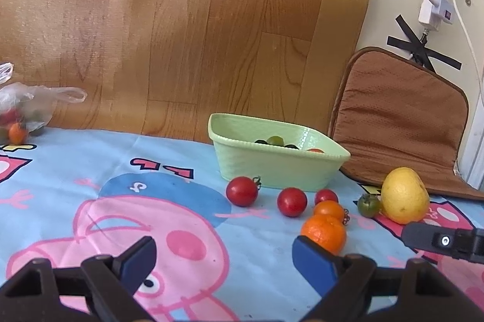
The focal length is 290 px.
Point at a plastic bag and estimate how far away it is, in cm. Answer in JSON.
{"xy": [4, 116], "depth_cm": 31.9}
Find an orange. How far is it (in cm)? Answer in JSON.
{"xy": [323, 230], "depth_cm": 21.3}
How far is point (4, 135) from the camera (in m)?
0.326
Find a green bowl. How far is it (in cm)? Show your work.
Position in the image: (280, 167)
Edge pixels: (213, 144), (341, 165)
Apparent size = √((341 − 213)² + (165 − 144)²) = 130 px
Real size ≈ 15.0 cm
Distance = focal length × real size ÷ apparent size = 290 × 15.0 ÷ 130 = 33.5 cm
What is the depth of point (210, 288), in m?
0.177
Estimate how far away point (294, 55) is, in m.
0.461
